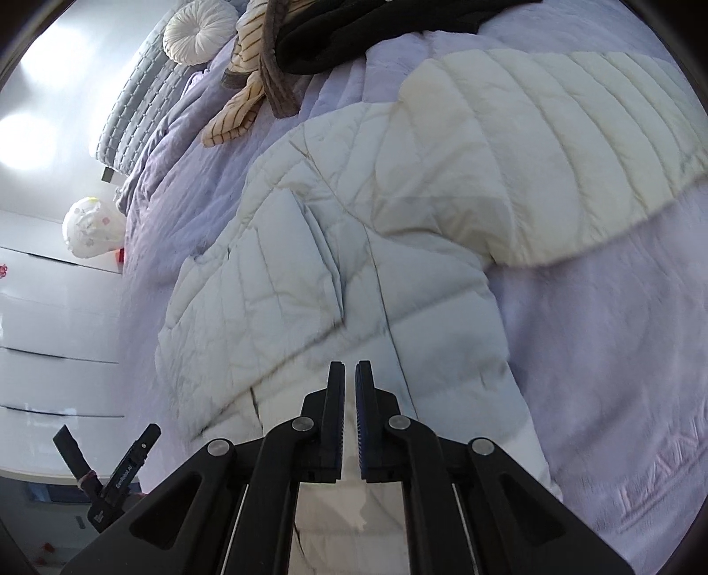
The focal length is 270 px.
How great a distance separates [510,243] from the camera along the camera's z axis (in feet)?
0.35

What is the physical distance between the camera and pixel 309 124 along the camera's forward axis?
0.712ft

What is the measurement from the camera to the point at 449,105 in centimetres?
11.4

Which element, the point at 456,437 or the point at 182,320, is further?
the point at 182,320

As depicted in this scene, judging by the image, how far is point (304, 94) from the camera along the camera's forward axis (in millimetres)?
283

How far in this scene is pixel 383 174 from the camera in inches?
5.96

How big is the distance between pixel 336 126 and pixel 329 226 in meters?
0.10

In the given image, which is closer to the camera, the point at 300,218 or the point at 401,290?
the point at 401,290

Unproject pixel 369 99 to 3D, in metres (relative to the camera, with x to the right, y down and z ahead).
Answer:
(0.020, -0.187, 0.200)

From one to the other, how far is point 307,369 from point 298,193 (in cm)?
13.7

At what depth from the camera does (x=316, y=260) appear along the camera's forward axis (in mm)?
176

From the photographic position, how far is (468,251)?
127 millimetres

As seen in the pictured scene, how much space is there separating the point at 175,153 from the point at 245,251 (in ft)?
2.65

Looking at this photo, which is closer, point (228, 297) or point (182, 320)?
point (228, 297)

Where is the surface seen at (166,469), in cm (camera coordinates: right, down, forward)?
(-40.1, 36.9, 41.2)

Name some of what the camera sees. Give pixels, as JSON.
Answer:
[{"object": "round white cushion", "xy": [199, 31]}]

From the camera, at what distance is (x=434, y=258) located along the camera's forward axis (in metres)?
0.13

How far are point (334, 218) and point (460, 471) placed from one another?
0.16 m
